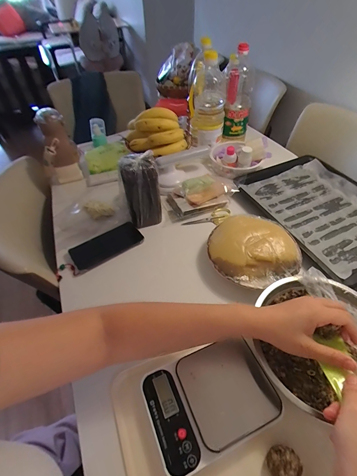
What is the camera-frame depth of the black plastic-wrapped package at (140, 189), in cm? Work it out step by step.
Edges: (134, 153), (149, 226)
Physical size across the line of sight ≈ 17.9 cm
Apparent size = √((149 − 134)² + (226 − 153)²) = 75 px
Focal length ≈ 250 px
Depth = focal length × physical size ÷ apparent size = 250 × 17.9 ÷ 75 = 59.7 cm
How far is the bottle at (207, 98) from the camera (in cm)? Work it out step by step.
Edges: (209, 49), (209, 146)
Physical size across the line of sight ≈ 29.4 cm
Apparent size = 146 − 49 = 97 px
Depth = focal length × physical size ÷ apparent size = 250 × 29.4 ÷ 97 = 75.8 cm
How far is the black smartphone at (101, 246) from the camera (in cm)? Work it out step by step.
Edges: (73, 262), (139, 231)
Physical size across the line of sight ≈ 17.6 cm
Apparent size = √((139 − 73)² + (262 − 231)²) = 73 px
Depth = focal length × physical size ÷ apparent size = 250 × 17.6 ÷ 73 = 60.3 cm
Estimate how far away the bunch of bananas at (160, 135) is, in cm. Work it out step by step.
Edges: (125, 140), (186, 140)
Physical size across the line of sight ≈ 18.2 cm
Apparent size = 186 − 125 = 61 px
Depth = focal length × physical size ÷ apparent size = 250 × 18.2 ÷ 61 = 74.6 cm
